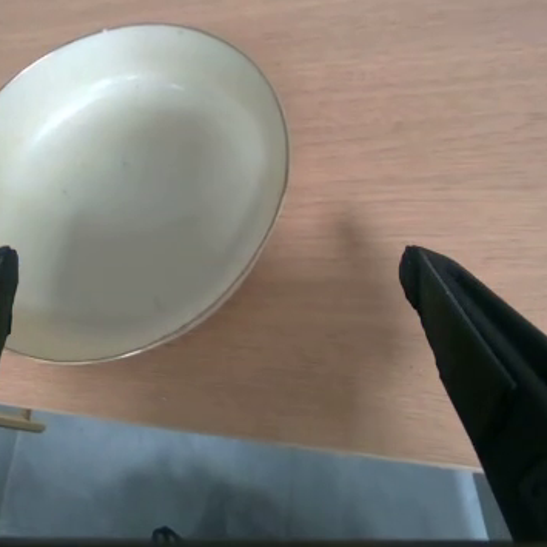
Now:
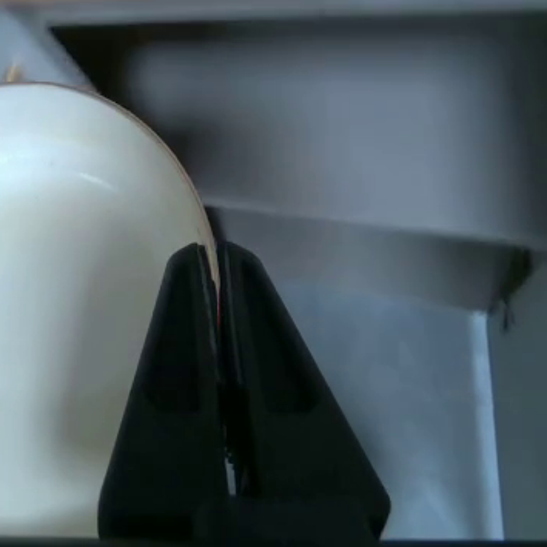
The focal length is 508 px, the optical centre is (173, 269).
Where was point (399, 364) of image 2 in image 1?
[392, 504]
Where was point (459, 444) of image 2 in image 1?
out of view
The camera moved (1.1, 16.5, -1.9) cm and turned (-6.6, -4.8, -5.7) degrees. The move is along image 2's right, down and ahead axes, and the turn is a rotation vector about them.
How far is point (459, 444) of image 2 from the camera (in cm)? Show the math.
Same point in image 1: out of view, so can't triangulate
Estimated depth ≈ 77.8 cm
